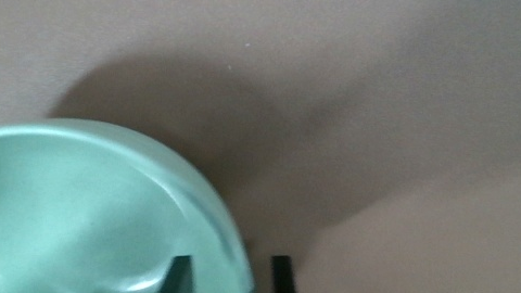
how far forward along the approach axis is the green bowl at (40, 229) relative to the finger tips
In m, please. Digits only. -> 0.028
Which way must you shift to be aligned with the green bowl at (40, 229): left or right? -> left
